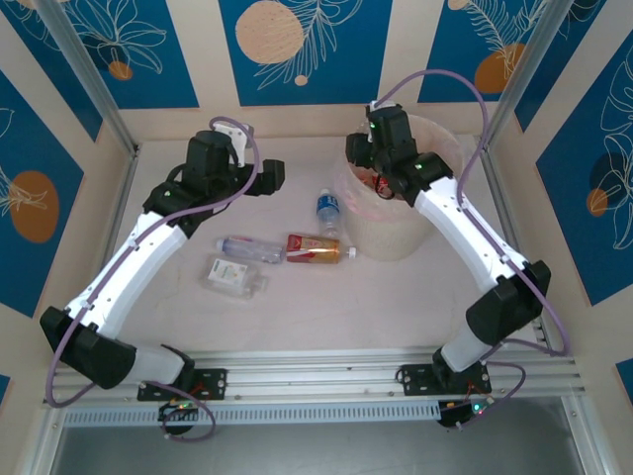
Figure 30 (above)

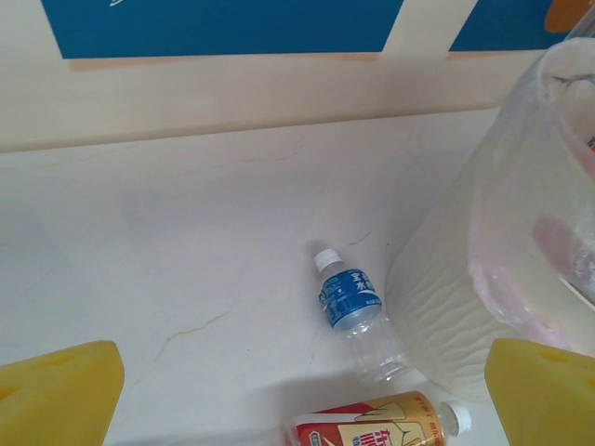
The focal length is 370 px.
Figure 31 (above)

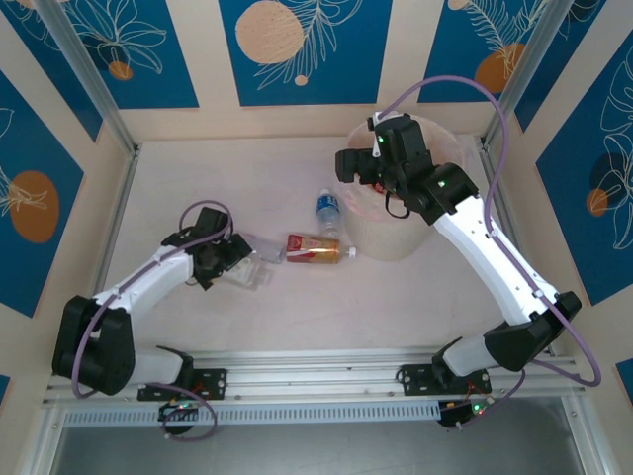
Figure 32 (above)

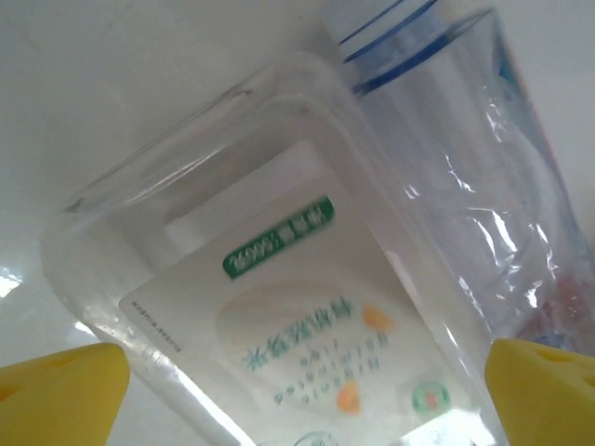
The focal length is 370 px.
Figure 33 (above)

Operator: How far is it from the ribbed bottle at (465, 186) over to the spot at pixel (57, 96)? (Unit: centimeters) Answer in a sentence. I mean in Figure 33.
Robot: It's about 16.1 cm.
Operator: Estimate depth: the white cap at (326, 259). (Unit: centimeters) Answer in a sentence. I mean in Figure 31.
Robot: It's about 43.9 cm away.
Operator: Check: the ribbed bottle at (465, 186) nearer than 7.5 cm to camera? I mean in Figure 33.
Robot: No.
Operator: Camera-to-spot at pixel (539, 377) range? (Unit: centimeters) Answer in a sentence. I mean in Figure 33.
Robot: Its depth is about 7.4 cm.
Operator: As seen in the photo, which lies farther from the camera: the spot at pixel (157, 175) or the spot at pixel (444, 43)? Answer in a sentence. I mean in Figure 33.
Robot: The spot at pixel (444, 43), it's more distant.
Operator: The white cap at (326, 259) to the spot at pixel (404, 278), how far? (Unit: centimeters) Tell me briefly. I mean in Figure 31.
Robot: About 9.2 cm apart.
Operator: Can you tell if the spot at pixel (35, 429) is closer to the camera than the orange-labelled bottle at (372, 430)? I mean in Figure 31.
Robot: Yes.
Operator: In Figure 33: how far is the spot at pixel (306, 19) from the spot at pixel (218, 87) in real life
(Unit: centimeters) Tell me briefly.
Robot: Just about 4.1 cm.
